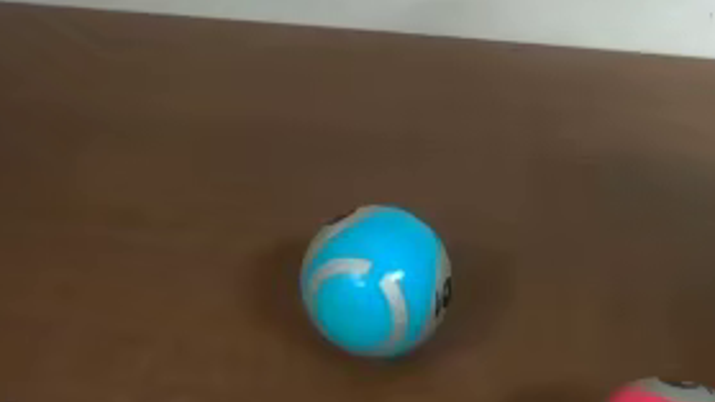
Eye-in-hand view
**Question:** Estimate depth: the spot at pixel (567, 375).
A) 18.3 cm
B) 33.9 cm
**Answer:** B)

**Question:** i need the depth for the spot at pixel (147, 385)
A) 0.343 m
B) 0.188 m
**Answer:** A)

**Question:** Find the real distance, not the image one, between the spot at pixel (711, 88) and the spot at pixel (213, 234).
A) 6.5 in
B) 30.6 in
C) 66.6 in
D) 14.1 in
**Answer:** D)

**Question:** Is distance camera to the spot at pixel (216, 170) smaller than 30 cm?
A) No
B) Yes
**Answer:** A)

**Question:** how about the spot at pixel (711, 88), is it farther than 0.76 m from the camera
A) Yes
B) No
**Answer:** B)

